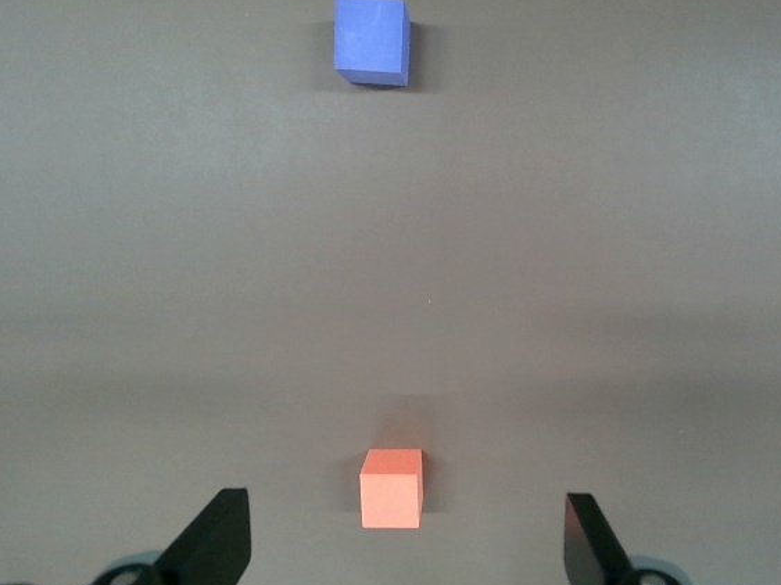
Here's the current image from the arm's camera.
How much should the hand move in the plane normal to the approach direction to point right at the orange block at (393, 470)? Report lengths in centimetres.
left by 4.3 centimeters and down by 15.9 centimeters
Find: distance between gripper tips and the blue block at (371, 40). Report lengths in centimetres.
42.7 centimeters
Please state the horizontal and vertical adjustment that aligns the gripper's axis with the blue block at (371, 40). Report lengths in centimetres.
left by 5.3 centimeters and up by 25.6 centimeters
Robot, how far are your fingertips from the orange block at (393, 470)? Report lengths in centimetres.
42.1 centimeters
